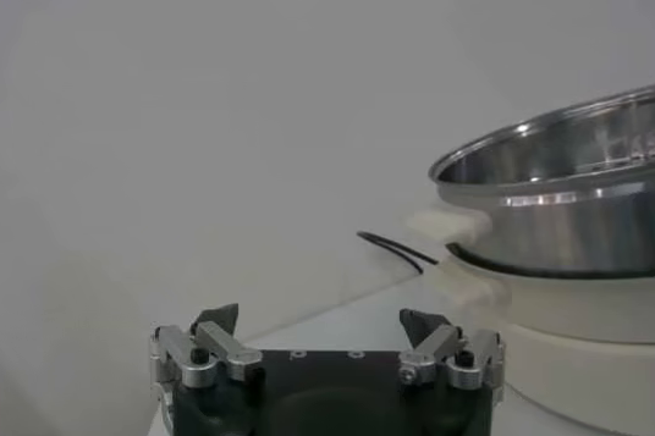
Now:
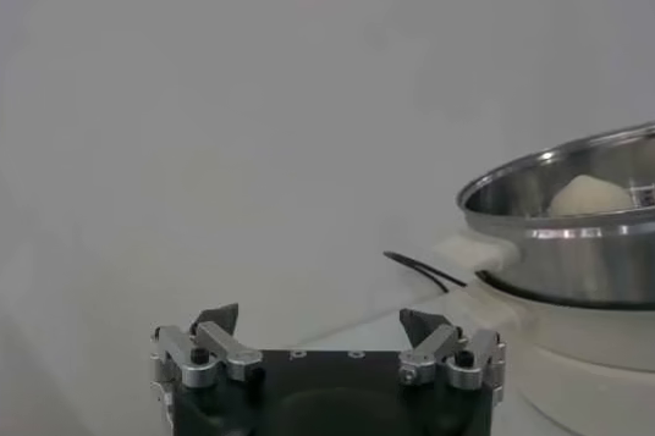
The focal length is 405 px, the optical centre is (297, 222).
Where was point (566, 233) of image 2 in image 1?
[540, 200]
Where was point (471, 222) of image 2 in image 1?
[443, 194]
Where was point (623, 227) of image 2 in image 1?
[598, 191]
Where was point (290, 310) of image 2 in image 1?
[262, 295]
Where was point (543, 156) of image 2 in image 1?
[518, 129]
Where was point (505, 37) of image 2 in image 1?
[480, 9]
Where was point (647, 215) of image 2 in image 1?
[621, 176]
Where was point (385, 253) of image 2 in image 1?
[358, 233]
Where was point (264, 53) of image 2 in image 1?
[229, 24]
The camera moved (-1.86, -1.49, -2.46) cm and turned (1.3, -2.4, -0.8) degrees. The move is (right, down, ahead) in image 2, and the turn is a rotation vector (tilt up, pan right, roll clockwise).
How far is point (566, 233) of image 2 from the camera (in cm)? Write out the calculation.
Same point in image 1: (540, 200)
Lens distortion: small
Without the rotation = (540, 200) rotated by (-1.3, 2.4, 0.8) degrees = (564, 212)
Shift in y = 212 - 233 = -21 px
Pixels from centre = 212 - 222 = -10 px
Depth = (focal length × move down - pixels from centre × move ahead) / shift = (405 × (-1.49) - (-10) × (-2.46)) / (-21) = (-603.45 - 24.6) / (-21) = -628.05 / (-21) = 29.9 cm
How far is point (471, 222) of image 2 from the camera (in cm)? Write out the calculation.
Same point in image 1: (443, 194)
Lens distortion: small
Without the rotation = (443, 194) rotated by (-1.3, 2.4, 0.8) degrees = (463, 205)
Shift in y = 205 - 222 = -17 px
Pixels from centre = 205 - 222 = -17 px
Depth = (focal length × move down - pixels from centre × move ahead) / shift = (405 × (-1.49) - (-17) × (-2.46)) / (-17) = (-603.45 - 41.82) / (-17) = -645.27 / (-17) = 38.0 cm
